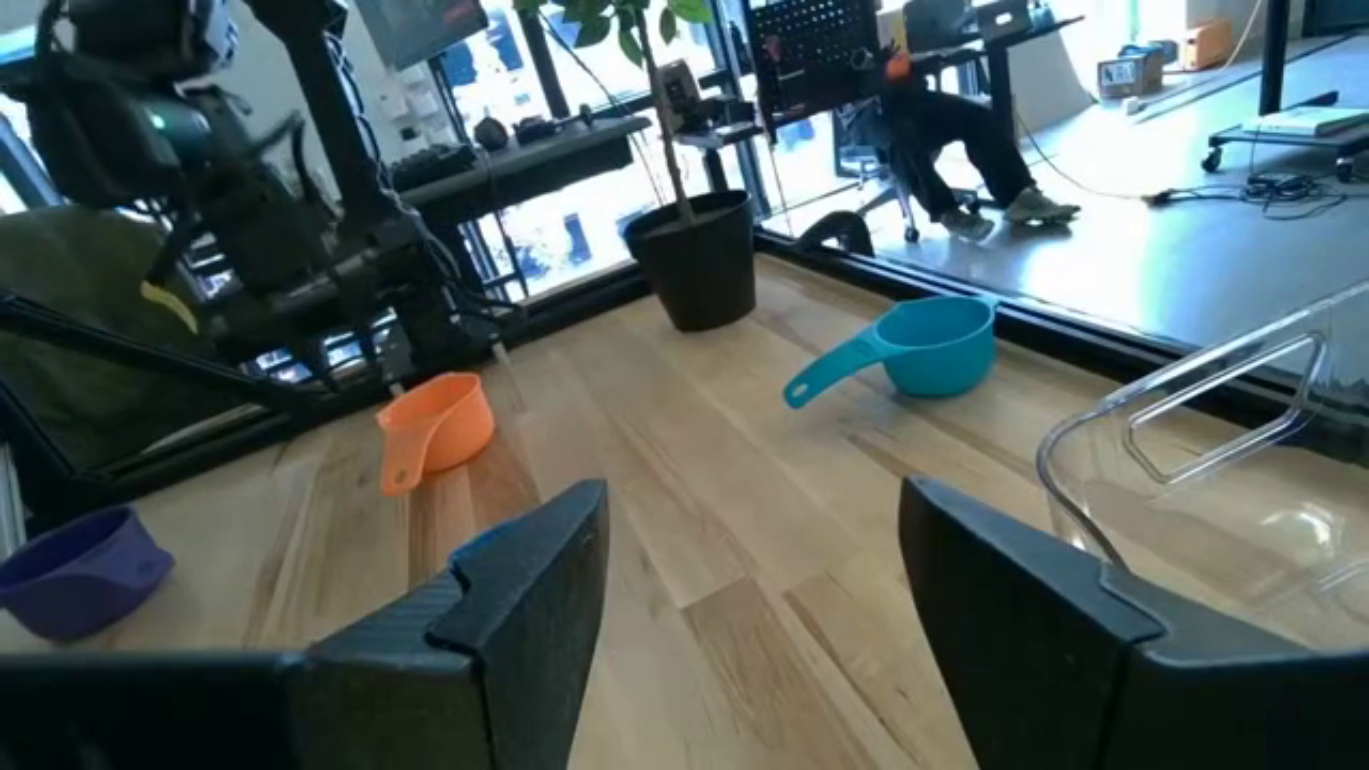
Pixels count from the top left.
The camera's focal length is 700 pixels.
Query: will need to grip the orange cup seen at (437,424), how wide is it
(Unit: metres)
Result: 0.08
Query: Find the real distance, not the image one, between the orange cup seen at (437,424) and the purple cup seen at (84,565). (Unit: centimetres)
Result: 23
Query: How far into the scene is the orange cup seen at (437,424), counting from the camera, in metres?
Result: 0.50
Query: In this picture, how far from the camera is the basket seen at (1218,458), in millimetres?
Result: 314
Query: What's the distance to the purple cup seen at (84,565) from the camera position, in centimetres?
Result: 44
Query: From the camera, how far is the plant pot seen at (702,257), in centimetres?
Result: 59
